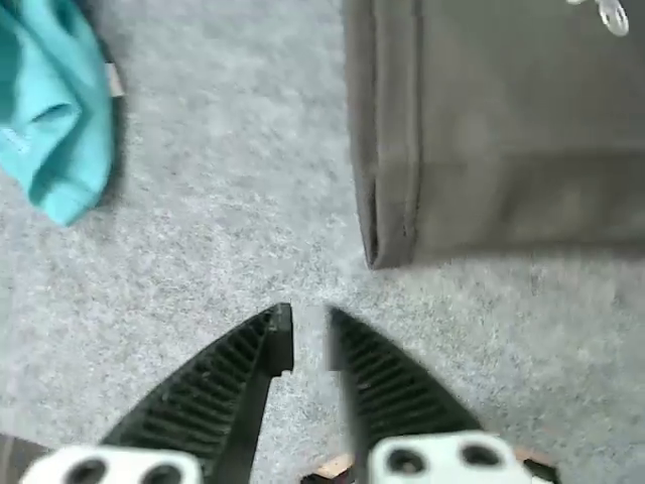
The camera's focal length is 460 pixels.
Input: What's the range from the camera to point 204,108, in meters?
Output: around 0.199 m
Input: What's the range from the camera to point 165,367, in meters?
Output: around 0.229 m
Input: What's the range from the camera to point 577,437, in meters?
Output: around 0.215 m
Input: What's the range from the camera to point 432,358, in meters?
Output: around 0.213 m
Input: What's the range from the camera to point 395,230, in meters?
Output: around 0.197 m
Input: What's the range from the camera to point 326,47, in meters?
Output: around 0.188 m
